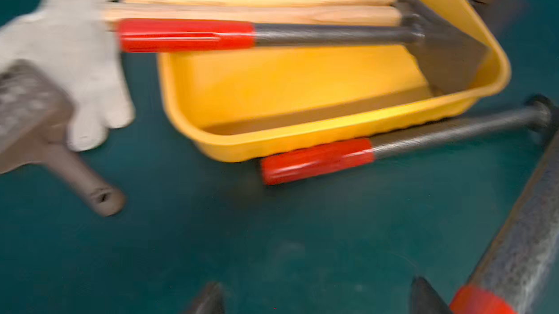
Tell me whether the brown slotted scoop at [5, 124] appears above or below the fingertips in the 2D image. Above
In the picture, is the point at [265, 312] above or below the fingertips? Below
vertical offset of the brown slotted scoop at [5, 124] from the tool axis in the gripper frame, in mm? Down 35 mm
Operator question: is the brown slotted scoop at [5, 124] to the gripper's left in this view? Yes
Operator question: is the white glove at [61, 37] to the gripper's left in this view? Yes
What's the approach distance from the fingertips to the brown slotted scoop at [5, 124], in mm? About 168 mm
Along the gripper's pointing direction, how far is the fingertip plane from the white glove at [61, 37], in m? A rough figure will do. About 0.27 m
